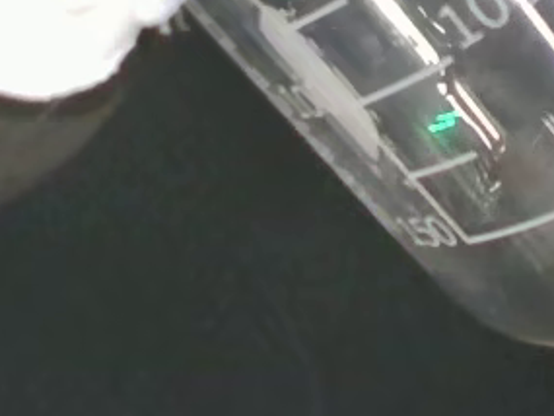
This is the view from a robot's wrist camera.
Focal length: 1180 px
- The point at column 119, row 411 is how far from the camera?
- about 10.3 in
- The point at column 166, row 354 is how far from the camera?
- about 10.5 in
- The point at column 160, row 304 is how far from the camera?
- about 10.5 in
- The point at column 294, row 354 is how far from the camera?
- about 11.1 in
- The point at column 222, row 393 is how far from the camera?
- about 10.8 in
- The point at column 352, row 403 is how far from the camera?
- about 11.3 in
